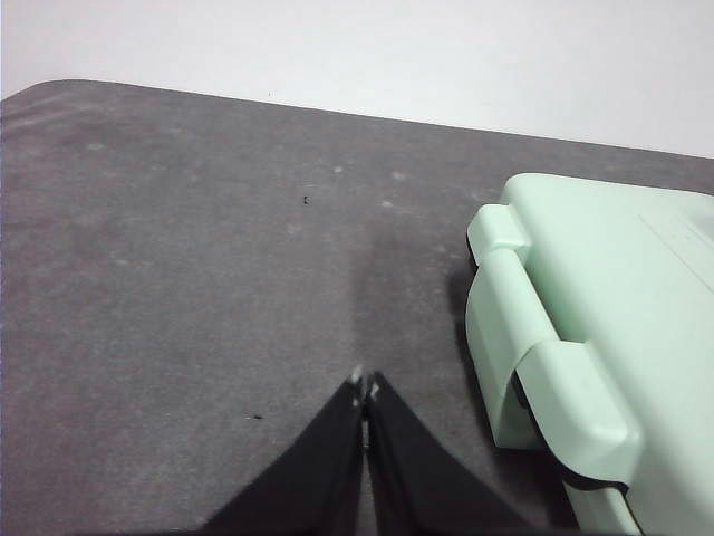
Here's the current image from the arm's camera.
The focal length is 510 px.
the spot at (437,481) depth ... 8 centimeters
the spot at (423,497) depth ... 7 centimeters
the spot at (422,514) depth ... 7 centimeters
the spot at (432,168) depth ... 56 centimeters
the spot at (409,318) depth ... 33 centimeters
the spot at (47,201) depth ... 39 centimeters
